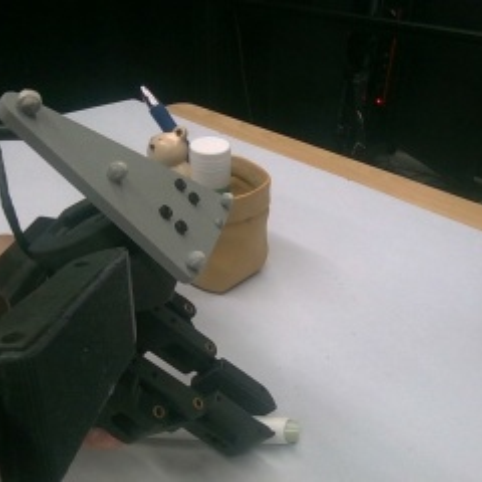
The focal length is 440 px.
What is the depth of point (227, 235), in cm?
28.8
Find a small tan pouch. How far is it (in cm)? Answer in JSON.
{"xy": [239, 254], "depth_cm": 30.2}
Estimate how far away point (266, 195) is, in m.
0.29
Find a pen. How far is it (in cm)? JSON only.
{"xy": [159, 113], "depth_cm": 30.2}
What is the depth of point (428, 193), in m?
0.51
